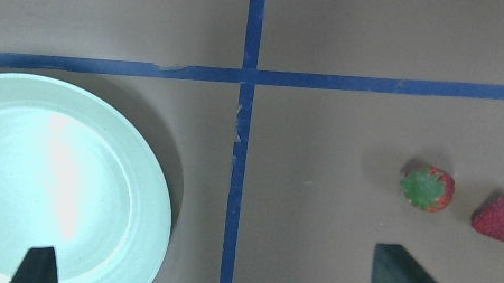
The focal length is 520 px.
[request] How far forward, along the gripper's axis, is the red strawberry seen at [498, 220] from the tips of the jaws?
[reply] 18.8 cm
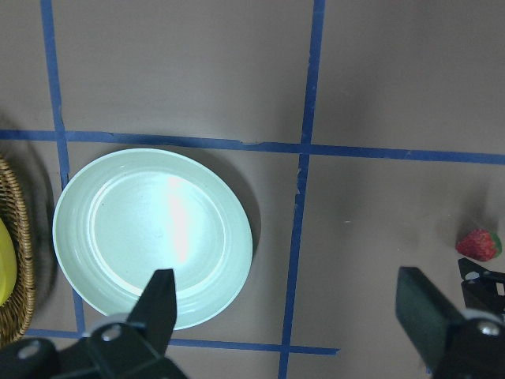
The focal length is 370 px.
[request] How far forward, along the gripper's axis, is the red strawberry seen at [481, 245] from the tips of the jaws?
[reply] 19.5 cm
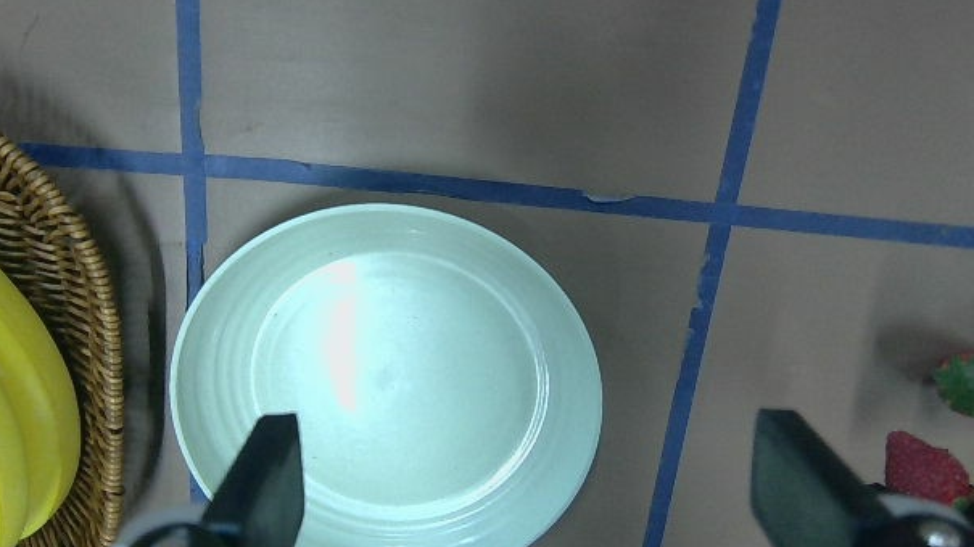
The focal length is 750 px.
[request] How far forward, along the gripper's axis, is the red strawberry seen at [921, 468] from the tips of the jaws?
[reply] 13.8 cm
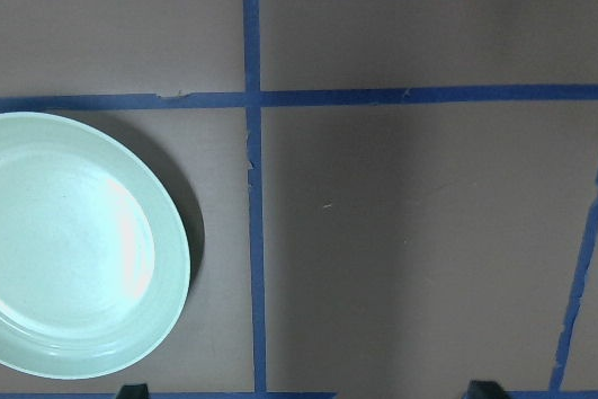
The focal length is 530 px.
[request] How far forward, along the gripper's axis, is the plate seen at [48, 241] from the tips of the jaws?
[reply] 22.5 cm
